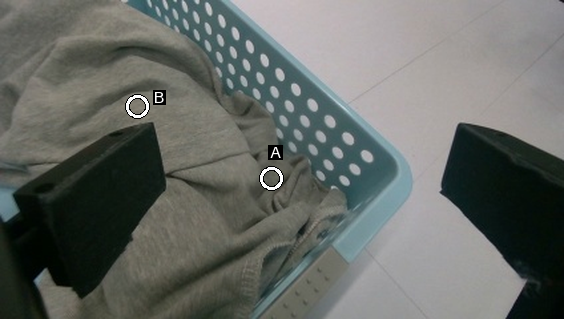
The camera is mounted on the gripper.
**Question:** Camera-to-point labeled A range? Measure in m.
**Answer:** About 0.193 m.

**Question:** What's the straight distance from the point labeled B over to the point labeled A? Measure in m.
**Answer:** About 0.095 m.

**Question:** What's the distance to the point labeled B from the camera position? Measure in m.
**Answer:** About 0.176 m.

